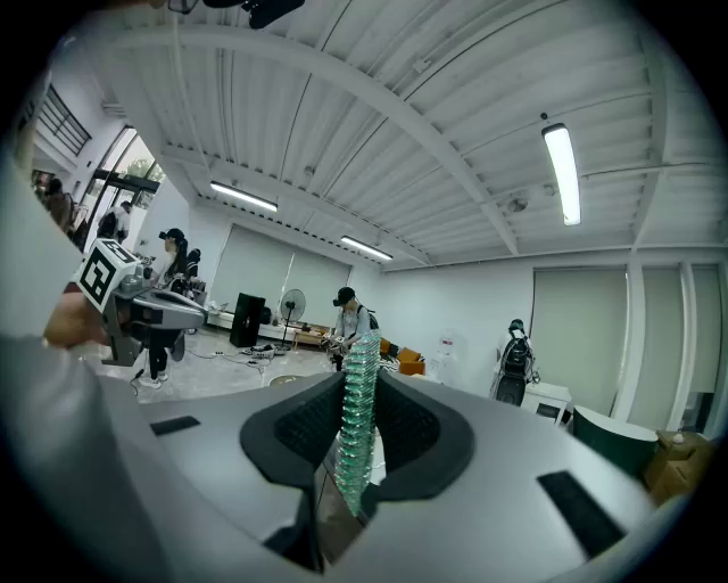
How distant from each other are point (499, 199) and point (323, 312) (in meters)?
4.566

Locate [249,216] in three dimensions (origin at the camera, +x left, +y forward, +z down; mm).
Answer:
(2864, 3645, -1810)

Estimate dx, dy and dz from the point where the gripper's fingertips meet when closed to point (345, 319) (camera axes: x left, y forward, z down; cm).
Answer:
(22.0, 191.6, 30.8)

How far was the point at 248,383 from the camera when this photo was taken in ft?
6.126

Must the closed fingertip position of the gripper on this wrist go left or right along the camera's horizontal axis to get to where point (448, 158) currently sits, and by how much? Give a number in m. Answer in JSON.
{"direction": "right", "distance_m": 0.748}

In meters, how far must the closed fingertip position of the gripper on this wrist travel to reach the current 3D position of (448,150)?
1.841

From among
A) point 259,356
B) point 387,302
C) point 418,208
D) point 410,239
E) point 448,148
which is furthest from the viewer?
point 387,302

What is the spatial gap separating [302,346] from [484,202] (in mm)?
4717

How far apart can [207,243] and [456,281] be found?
19.280 ft

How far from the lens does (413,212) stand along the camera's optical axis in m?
2.406

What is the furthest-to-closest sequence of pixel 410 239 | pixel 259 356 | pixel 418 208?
pixel 410 239 → pixel 259 356 → pixel 418 208

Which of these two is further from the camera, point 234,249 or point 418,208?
point 234,249

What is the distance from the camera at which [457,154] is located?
1.240 meters

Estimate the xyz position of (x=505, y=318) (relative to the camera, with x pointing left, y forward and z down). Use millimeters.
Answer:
(-2311, 2323, 475)

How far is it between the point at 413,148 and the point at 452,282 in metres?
2.750

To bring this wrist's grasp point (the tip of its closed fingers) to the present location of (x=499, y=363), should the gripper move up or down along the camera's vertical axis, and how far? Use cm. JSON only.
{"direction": "down", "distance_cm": 82.5}

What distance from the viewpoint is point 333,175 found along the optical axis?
1978mm

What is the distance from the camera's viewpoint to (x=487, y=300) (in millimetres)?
2673

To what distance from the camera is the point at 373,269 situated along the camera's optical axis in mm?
5432

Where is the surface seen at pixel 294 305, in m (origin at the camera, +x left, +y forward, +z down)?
(1.697, 3.970, 0.399)

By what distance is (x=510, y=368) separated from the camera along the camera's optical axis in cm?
147.3

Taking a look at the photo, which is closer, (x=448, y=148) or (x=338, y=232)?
(x=448, y=148)

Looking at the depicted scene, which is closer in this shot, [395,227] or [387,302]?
[395,227]

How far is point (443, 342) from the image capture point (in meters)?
2.862

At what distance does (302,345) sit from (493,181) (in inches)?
196.81

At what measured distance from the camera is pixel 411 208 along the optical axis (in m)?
2.343

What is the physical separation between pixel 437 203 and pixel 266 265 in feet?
13.530
